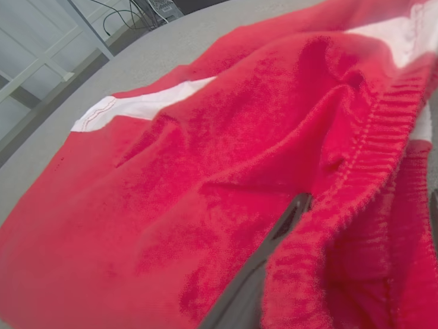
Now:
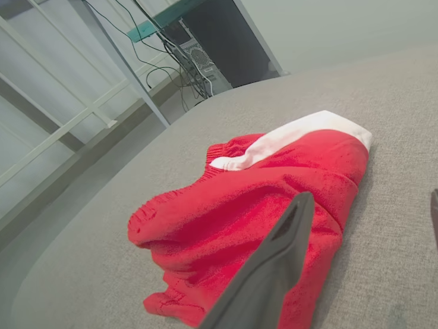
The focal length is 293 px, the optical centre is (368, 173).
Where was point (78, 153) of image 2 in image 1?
[34, 109]
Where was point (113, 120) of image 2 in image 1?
[69, 72]
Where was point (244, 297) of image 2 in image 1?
on the gripper
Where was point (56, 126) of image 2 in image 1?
[5, 80]
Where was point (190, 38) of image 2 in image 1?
out of view
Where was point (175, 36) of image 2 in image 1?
out of view
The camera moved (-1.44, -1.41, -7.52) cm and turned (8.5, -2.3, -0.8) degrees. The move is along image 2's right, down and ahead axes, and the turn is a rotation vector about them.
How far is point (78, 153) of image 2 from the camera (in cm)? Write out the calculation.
In image 1: (34, 109)
Lens distortion: too large to triangulate
Depth by eye ≈ 157.2 cm
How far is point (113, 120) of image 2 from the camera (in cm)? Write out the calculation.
In image 1: (69, 72)
Lens distortion: too large to triangulate
Depth by eye ≈ 173.3 cm
